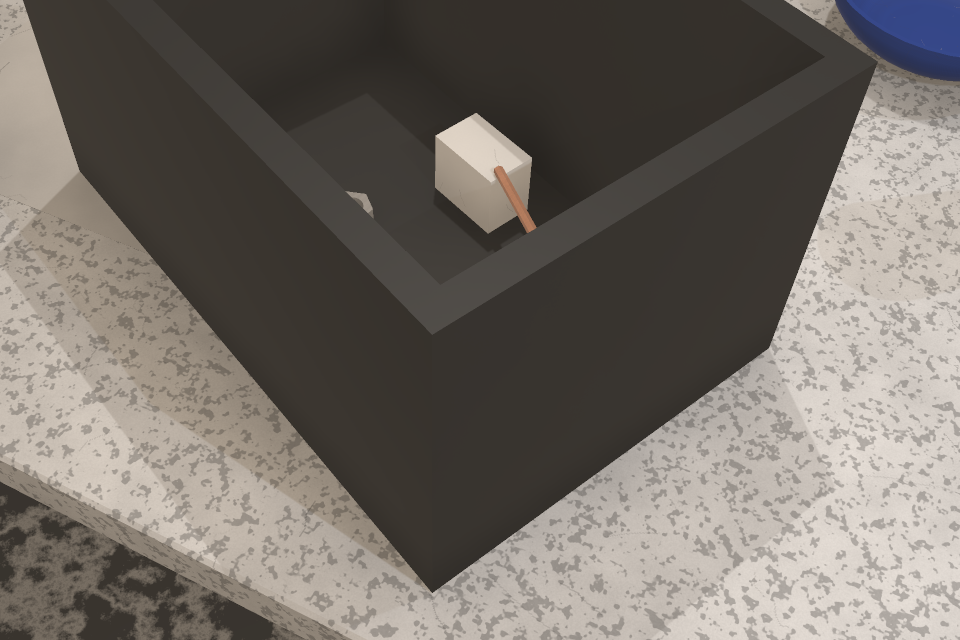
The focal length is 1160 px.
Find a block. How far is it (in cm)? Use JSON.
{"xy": [475, 174], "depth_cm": 56.0}
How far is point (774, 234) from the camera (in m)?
0.455
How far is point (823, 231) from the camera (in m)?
0.594
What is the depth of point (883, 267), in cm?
58.0
